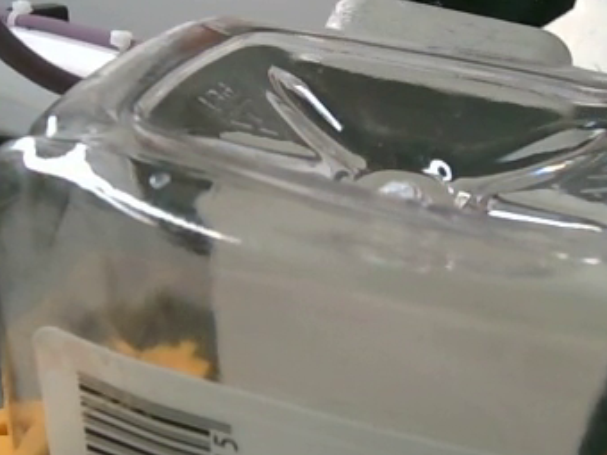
<question>From the camera, how far is the point at (191, 434)? Report lengths in centimetres.</question>
<answer>That's 5.8 centimeters.</answer>
<question>How far from the camera would you say the point at (102, 441) is? Report lengths in centimetres.</question>
<answer>The depth is 6.2 centimeters.</answer>
<question>Work out how far the point at (195, 9) is from the camera's viewpoint. Report lengths in centimetres.</question>
<answer>Its depth is about 69.8 centimeters.</answer>
<question>What distance is the point at (306, 15) from the camera at? Report lengths in centimetres.</question>
<answer>69.8 centimeters, roughly.</answer>
